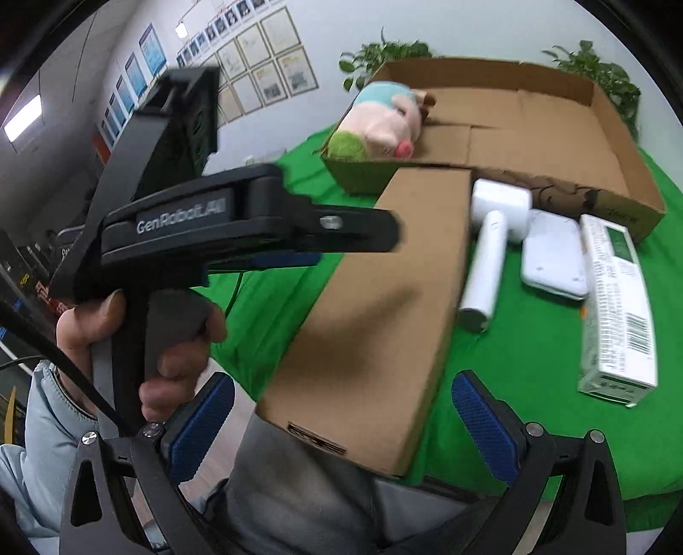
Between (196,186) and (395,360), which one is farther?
(395,360)

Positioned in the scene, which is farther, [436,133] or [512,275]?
[436,133]

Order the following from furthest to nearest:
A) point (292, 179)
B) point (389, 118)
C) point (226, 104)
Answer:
point (226, 104) → point (292, 179) → point (389, 118)

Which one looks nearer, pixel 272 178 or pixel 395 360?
pixel 272 178

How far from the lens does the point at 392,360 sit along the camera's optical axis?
141 mm

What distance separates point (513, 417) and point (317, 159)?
54.5cm

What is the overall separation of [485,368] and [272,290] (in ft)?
0.705

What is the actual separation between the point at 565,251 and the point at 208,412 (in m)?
0.253

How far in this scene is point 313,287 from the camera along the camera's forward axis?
0.805ft

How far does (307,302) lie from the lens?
0.782 ft

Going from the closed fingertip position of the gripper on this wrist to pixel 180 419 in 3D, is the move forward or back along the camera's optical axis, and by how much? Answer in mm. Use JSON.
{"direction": "back", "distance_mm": 58}

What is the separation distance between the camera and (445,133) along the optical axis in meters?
0.318

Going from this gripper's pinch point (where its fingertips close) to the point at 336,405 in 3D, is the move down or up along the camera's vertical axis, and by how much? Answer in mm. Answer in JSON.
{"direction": "down", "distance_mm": 23}

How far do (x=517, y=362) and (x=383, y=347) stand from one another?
0.094 m

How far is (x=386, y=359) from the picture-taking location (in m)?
0.142

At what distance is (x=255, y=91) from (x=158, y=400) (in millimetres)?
2136

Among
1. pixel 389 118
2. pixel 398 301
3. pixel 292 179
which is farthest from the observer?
pixel 292 179

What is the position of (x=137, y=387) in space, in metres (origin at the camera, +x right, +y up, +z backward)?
(-0.103, -0.045, -0.096)

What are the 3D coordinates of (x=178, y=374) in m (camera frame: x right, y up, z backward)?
(-0.083, -0.039, -0.110)

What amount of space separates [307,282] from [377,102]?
0.250m

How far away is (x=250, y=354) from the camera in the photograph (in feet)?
0.787

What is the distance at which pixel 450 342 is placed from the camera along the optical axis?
16.2 centimetres

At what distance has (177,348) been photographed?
0.111m

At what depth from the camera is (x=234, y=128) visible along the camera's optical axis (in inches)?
70.79

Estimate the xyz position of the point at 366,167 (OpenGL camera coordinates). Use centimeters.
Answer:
(2.8, 14.9, -27.4)

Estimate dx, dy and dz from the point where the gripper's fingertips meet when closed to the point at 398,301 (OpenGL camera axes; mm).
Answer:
(34, 34, -32)

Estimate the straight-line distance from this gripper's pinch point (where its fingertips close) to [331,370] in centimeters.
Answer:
2.2
